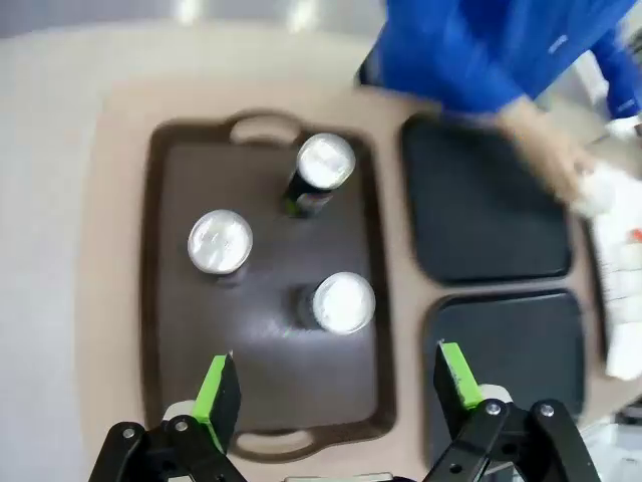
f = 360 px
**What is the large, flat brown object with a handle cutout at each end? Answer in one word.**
Tray

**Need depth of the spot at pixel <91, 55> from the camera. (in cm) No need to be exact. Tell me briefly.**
I'd say 117 centimetres.

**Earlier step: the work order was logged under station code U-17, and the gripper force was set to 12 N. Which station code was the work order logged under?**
Station code U-17

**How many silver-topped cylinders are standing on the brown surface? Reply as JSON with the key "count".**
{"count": 3}

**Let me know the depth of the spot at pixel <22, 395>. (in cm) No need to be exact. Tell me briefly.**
Looks like 32 centimetres.

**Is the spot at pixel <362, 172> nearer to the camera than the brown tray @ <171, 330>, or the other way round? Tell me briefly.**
Pretty sure it's the brown tray @ <171, 330>.

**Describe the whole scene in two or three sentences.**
Seen from above, a brown tray holding some silver-topped cans sits on a beige surface, with black trays to its right. A person in blue reaches in at the upper right, near some white items. Black gripper parts with bright green pads show at the bottom.

